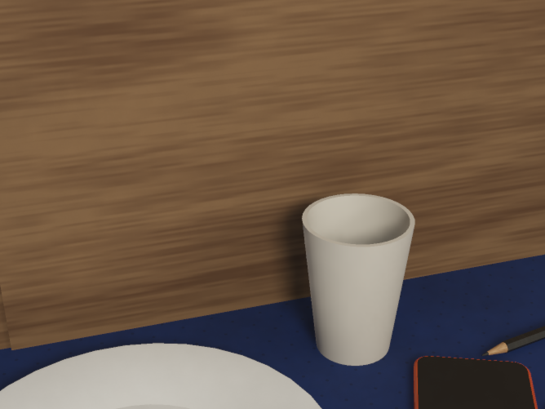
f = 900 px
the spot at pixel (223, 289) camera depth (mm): 650
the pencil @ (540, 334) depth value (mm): 621
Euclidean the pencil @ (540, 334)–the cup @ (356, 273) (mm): 155
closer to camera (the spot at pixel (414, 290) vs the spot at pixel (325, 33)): spot at pixel (325, 33)
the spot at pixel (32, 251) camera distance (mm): 591
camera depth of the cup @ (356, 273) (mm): 558
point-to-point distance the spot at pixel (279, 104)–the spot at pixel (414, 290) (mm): 189
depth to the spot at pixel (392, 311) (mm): 590
